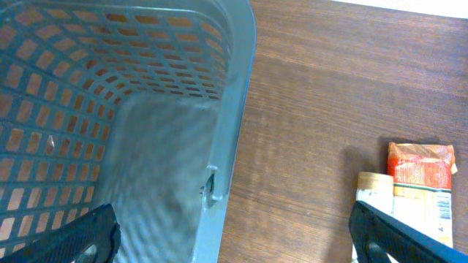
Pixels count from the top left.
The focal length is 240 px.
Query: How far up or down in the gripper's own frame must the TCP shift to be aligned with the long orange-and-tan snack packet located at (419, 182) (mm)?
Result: 152 millimetres down
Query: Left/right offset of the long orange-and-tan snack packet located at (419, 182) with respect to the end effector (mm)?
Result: 279 millimetres right
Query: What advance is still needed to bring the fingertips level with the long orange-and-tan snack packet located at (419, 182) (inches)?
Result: ~8.5 inches
